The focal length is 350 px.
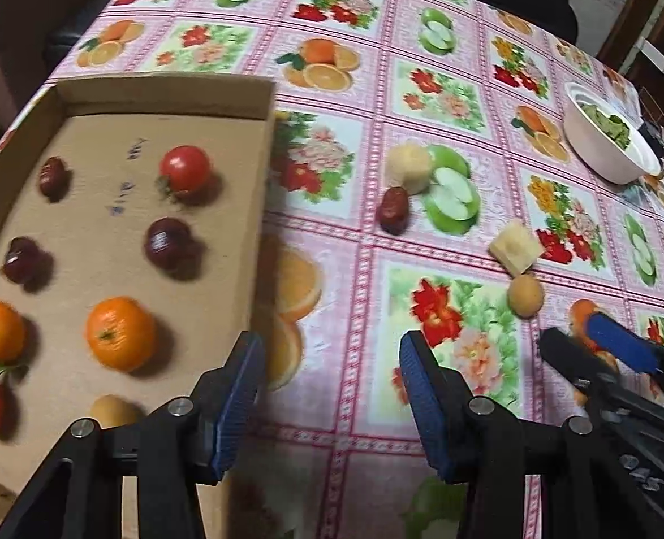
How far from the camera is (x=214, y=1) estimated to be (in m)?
0.30

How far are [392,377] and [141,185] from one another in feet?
0.64

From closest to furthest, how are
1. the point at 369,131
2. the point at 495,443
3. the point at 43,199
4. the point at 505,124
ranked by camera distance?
the point at 495,443
the point at 43,199
the point at 369,131
the point at 505,124

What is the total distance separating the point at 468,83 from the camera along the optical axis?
322 mm

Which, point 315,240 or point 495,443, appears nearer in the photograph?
point 495,443

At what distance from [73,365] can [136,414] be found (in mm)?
49

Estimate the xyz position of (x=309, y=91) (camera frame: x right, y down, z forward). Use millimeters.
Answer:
(-20, -154, 273)

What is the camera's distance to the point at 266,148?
187 millimetres

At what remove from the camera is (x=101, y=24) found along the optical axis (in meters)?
0.27

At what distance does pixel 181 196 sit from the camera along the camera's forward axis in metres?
0.20

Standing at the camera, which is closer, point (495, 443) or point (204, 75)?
point (495, 443)

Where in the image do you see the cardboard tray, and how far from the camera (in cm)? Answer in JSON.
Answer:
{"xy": [256, 196], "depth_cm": 17.5}

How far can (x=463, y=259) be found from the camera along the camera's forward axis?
221 mm

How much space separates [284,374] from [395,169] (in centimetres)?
14.6

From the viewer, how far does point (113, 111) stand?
0.23m

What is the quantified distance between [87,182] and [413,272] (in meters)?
0.23

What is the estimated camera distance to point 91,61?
25.4 centimetres

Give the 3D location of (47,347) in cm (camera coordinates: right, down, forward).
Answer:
(-15.8, 4.7, 14.3)
